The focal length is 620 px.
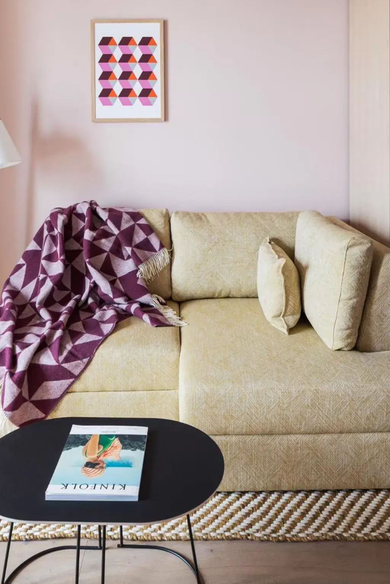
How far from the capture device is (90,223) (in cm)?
291

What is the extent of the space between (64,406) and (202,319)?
708 mm

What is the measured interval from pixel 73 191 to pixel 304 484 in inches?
79.7

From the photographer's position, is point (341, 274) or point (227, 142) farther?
point (227, 142)

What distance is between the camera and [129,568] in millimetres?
1717

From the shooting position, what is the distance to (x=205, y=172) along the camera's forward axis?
3335 mm

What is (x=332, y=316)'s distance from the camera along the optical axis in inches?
86.8

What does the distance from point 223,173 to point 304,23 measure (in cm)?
86

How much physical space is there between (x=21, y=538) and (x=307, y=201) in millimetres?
2260

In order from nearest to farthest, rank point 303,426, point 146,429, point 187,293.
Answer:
point 146,429 < point 303,426 < point 187,293

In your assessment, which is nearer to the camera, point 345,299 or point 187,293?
point 345,299

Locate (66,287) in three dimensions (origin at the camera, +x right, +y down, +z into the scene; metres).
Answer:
(-0.58, -0.02, 2.77)

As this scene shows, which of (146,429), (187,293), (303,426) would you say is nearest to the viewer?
(146,429)

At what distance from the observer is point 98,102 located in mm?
3258

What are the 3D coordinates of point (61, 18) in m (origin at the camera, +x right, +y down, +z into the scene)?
(-0.69, -1.41, 3.23)

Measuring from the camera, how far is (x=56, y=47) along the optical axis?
325 centimetres

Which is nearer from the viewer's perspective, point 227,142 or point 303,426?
point 303,426

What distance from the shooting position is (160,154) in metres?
3.31

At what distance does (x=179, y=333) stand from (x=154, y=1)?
5.88 ft

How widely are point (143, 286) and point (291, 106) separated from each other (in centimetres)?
132

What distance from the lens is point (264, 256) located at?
267 cm

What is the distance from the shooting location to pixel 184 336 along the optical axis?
248cm

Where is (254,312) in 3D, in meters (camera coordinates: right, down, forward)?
(0.26, 0.09, 2.70)
